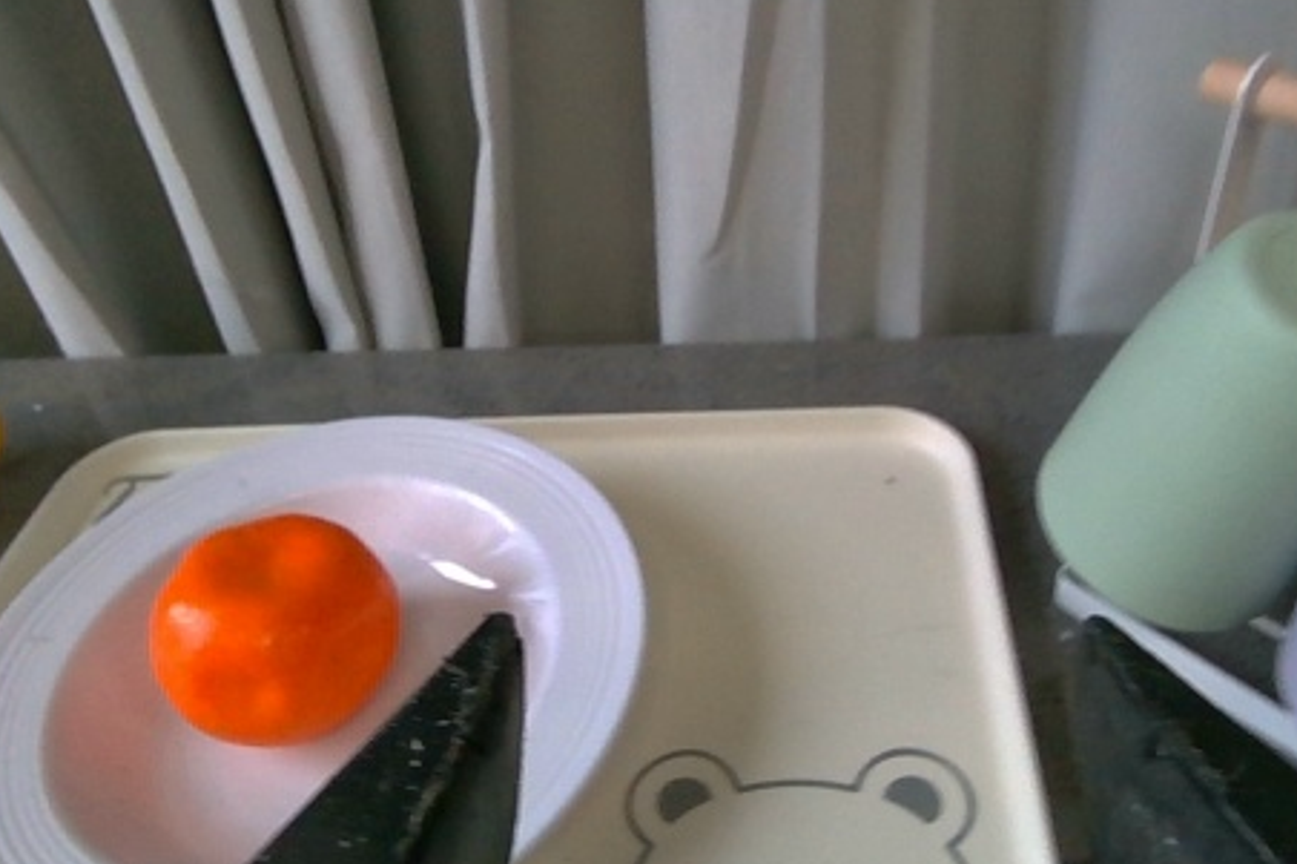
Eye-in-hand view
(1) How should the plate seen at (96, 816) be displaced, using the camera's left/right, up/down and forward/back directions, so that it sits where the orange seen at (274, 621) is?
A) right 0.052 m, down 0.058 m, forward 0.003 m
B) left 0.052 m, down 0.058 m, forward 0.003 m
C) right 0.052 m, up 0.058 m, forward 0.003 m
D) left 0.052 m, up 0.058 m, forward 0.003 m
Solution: C
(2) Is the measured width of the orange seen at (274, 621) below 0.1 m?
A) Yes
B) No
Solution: A
